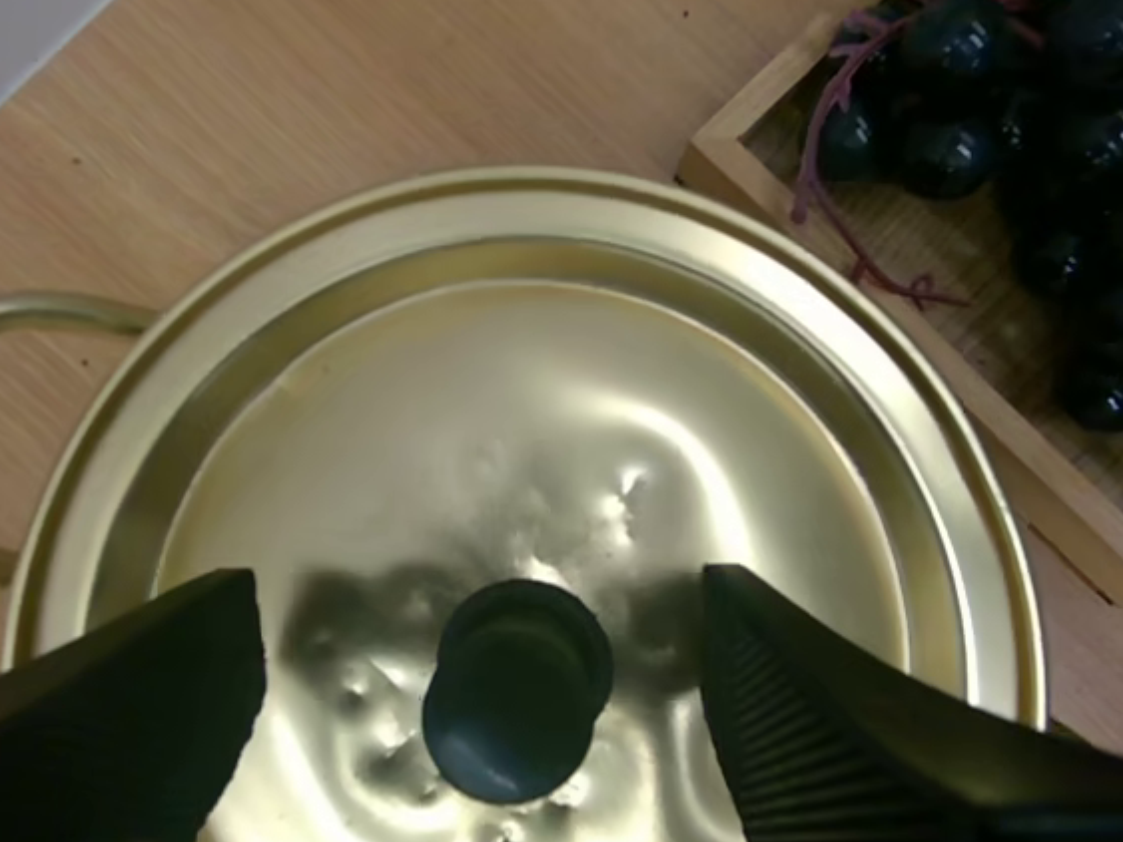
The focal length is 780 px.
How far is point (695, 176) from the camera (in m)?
0.198
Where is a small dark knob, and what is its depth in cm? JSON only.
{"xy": [519, 691], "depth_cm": 10.1}
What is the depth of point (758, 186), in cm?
18.4
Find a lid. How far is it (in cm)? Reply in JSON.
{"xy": [585, 384], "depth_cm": 13.4}
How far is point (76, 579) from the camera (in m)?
0.128
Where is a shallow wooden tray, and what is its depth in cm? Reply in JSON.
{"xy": [1100, 501], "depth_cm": 17.7}
